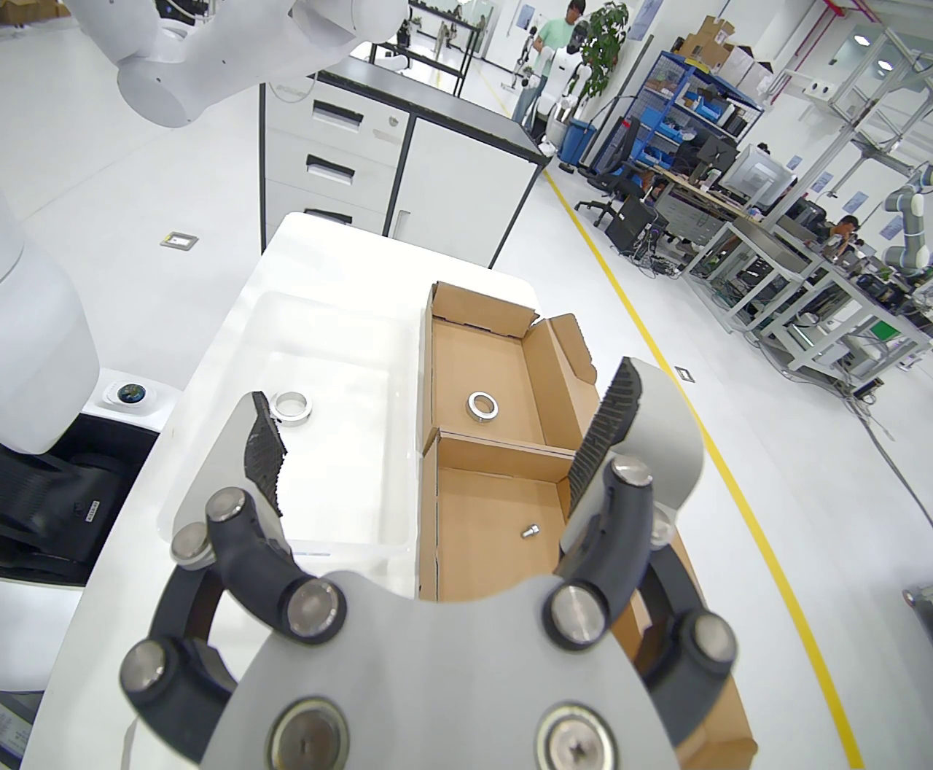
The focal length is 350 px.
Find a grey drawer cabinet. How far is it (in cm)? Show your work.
Position in the image: (342, 168)
Edge pixels: (259, 149), (539, 172)
Span in pixels = √((539 - 259)² + (172 - 149)²) = 281 px
Real span ≈ 76.1 cm
Depth = focal length × real span / span in pixels = 350 × 76.1 / 281 = 94.8 cm
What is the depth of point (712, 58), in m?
3.69
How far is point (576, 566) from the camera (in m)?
0.07
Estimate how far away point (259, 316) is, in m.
0.46
